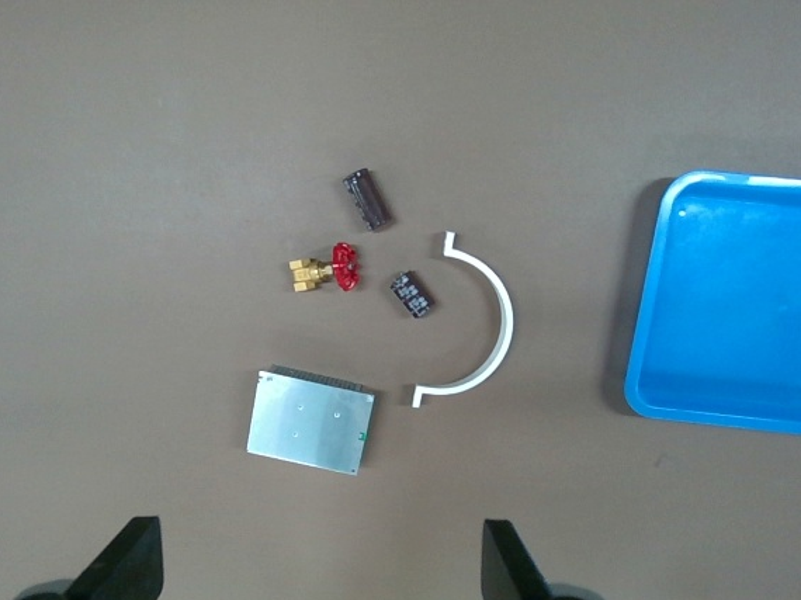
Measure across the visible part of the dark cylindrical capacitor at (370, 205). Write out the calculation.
Actual size ~ 6.2 cm
Edge pixels: (354, 172), (380, 225)
Size in pixels = sqrt((380 - 354)**2 + (225 - 172)**2) = 59 px
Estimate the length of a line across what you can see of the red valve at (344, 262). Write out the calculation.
Actual size ~ 5.1 cm
Edge pixels: (342, 242), (347, 289)
Size in pixels = sqrt((347 - 342)**2 + (289 - 242)**2) = 47 px
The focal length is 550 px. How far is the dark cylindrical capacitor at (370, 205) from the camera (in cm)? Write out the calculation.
Depth = focal length * actual size / size in pixels = 550 * 6.2 / 59 = 57.8 cm
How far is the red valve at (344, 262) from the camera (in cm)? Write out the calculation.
Depth = focal length * actual size / size in pixels = 550 * 5.1 / 47 = 59.7 cm
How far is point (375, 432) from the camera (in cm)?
64.9
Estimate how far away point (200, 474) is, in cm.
67.2
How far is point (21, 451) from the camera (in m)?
0.679
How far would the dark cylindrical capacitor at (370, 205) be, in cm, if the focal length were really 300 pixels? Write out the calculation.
Depth = focal length * actual size / size in pixels = 300 * 6.2 / 59 = 31.5 cm
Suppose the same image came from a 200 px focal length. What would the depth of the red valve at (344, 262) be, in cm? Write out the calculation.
Depth = focal length * actual size / size in pixels = 200 * 5.1 / 47 = 21.7 cm
